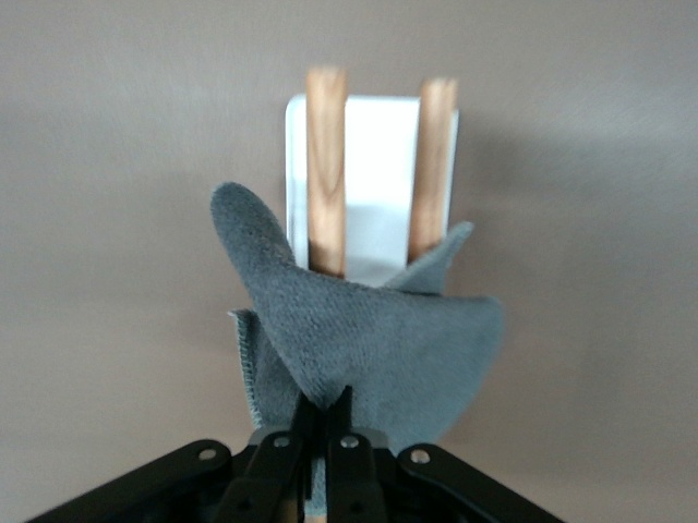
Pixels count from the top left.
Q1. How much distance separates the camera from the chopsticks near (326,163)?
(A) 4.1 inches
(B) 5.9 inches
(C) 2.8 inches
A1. B

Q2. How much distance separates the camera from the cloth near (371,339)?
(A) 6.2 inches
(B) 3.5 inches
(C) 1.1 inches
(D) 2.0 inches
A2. A

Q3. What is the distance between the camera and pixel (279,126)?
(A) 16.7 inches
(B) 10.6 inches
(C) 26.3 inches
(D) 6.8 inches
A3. B

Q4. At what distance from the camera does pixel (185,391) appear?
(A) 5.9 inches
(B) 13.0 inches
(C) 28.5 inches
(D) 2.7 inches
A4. B

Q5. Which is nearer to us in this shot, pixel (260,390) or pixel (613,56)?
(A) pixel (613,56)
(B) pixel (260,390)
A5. B

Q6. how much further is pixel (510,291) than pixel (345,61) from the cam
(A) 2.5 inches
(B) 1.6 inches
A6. B

